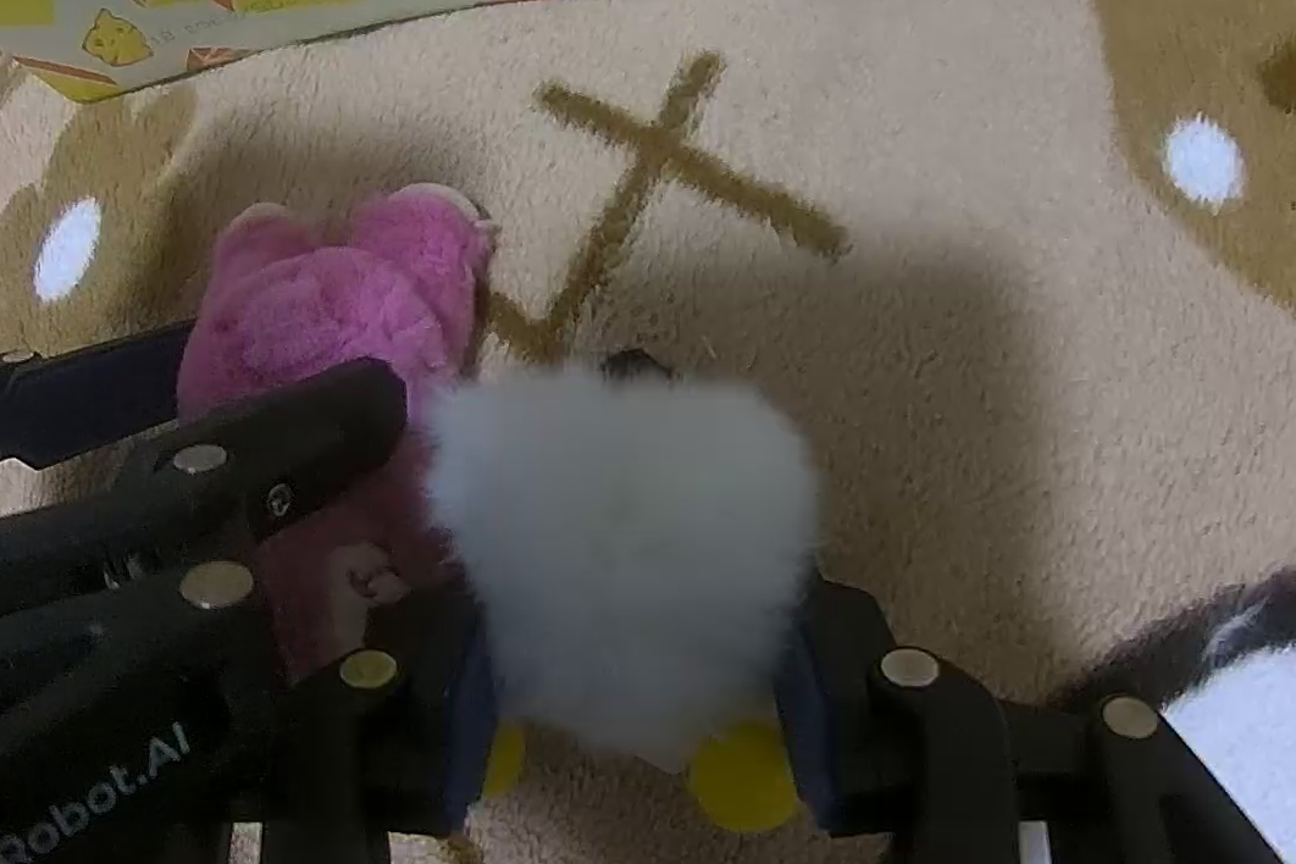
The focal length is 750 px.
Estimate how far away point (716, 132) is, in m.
0.15
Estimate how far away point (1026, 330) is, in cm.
13.1
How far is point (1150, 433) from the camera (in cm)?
11.9
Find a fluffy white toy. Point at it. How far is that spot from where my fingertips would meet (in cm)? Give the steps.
Where the fingertips would meet: at (643, 540), depth: about 12.9 cm
Fluffy white toy: at (626, 537), depth: about 8.9 cm
Forward = object depth - fingertip depth = 8.9 - 12.9 = -4.0 cm
Right of the fingertips: about -0.2 cm
Down from the fingertips: about -1.2 cm
Distance = sqrt(forward^2 + right^2 + down^2) = sqrt((-4.0)^2 + (-0.2)^2 + (-1.2)^2) = 4.2 cm
